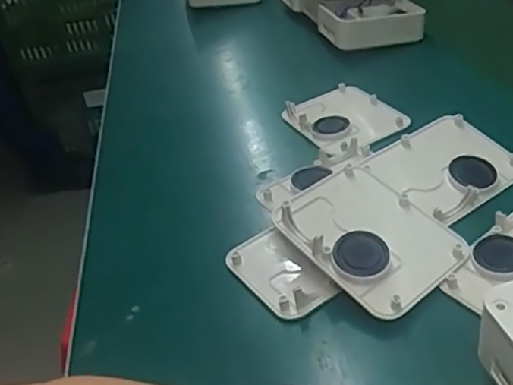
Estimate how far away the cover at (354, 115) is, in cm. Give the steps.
Edge pixels: (281, 112), (410, 123)
Physical size ~ 13.8 cm
Size in pixels = sqrt((410 - 281)**2 + (123 - 112)**2) = 129 px
Focal length ~ 610 px
Depth = focal length * physical size / size in pixels = 610 * 13.8 / 129 = 65.3 cm
